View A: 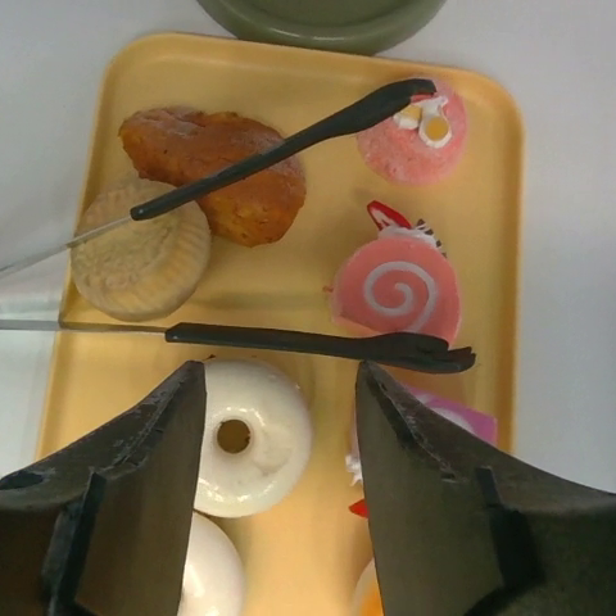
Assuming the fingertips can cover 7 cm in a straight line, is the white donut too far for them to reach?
Yes

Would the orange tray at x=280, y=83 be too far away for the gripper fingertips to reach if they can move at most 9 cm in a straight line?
Yes

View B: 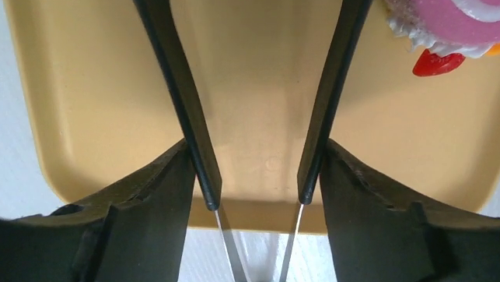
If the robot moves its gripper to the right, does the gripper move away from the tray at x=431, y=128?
No

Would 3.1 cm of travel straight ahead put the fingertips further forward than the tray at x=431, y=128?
Yes

